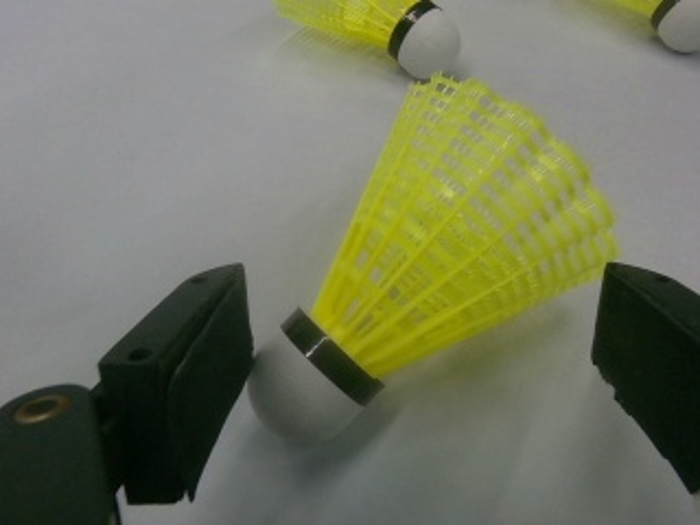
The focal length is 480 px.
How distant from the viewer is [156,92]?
0.205m

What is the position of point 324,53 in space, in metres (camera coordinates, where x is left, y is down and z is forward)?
(0.011, -0.096, 0.219)

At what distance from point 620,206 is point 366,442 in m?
0.115

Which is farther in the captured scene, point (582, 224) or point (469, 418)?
point (469, 418)

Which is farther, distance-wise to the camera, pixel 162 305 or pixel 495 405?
pixel 495 405

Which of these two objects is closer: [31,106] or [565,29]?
[31,106]

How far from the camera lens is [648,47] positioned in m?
0.215

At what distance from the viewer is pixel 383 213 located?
0.335 feet

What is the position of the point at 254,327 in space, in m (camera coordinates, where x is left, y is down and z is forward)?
(0.026, 0.018, 0.135)

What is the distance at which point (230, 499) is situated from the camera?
10.9 centimetres

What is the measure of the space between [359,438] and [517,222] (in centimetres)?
6.3

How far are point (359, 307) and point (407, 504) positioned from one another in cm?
4.7

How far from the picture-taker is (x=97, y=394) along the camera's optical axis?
0.222 feet

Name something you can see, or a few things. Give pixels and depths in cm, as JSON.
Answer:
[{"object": "shuttlecock", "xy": [447, 252], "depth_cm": 9.7}]

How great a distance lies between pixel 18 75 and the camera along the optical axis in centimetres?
21.6

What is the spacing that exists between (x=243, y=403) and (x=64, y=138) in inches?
5.38

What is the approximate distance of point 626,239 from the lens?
148 mm

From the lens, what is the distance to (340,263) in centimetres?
10.5
